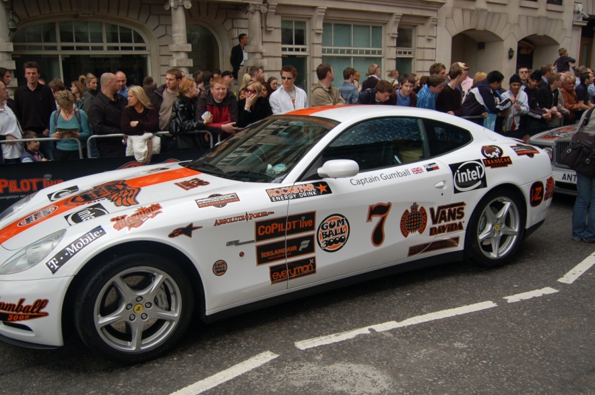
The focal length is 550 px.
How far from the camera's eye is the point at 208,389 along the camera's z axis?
320cm

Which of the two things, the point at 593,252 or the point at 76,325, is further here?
the point at 593,252

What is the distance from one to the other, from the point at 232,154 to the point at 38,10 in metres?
11.1

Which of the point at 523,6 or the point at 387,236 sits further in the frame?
the point at 523,6

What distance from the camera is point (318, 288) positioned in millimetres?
4110

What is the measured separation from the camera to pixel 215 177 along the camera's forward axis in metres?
4.16

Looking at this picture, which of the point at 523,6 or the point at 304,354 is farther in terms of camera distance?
the point at 523,6

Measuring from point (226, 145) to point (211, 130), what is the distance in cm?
275

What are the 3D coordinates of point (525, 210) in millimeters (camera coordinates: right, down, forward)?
(2144, 127, 5233)

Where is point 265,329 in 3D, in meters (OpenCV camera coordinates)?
(-0.23, 0.95, 3.98)

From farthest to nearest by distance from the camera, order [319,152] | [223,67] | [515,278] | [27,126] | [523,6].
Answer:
[523,6] > [223,67] > [27,126] > [515,278] > [319,152]

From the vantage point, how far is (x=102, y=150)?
24.2 feet

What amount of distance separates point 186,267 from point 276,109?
5119 millimetres

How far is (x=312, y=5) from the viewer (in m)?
17.1

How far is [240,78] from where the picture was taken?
15799 millimetres

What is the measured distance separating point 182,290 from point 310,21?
15250mm

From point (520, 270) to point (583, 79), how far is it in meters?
10.8

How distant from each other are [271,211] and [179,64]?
446 inches

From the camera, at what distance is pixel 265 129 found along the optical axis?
4756mm

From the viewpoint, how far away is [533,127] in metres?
11.0

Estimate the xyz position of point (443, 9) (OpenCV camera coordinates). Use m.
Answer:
(5.43, -7.00, 20.66)

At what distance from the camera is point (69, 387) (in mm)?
3239

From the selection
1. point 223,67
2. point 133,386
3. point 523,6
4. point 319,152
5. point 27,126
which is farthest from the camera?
point 523,6
